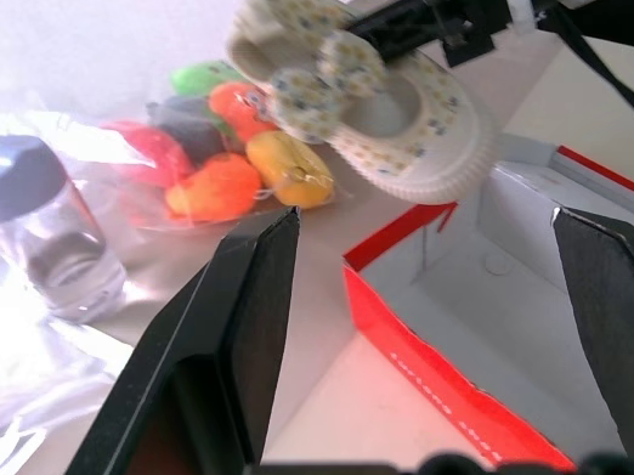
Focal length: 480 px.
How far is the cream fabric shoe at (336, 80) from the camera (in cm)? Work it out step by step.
Physical span ≈ 14.8 cm
Opposite edges: (237, 17), (484, 176)
Span in the image = √((484 − 237)² + (176 − 17)²) = 294 px
Distance from the camera = focal length × physical span ÷ span in the image = 480 × 14.8 ÷ 294 = 24.2 cm
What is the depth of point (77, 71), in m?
0.55
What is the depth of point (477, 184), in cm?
26.5
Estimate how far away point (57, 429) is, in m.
0.29
